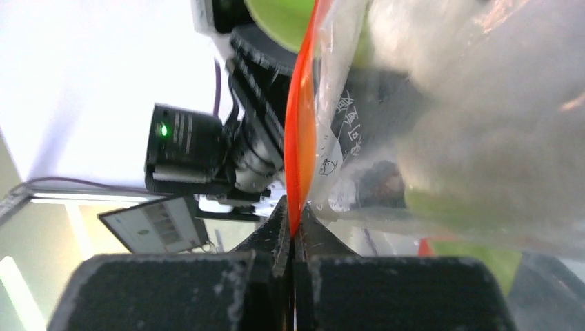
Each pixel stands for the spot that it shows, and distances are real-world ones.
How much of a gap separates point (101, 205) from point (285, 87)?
0.79m

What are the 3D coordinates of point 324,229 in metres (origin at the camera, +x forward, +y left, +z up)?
(0.098, -0.010, -0.021)

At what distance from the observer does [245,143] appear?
0.23 meters

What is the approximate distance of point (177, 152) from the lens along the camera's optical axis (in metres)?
0.23

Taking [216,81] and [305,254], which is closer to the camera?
[305,254]

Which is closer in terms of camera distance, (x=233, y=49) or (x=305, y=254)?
(x=305, y=254)

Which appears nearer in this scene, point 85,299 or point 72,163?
point 85,299

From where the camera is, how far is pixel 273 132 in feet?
0.62

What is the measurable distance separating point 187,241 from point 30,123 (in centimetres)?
46.8

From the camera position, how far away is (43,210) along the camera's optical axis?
749 mm

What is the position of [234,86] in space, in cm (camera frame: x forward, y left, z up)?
(19.0, 3.9, 5.2)

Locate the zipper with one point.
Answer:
[302, 138]

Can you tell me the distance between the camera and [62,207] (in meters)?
0.77

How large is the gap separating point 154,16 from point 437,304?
2.340 feet

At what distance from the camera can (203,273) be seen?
0.110 feet

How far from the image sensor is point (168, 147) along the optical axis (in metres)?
0.22

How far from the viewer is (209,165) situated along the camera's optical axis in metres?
0.24

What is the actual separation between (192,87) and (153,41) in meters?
0.12
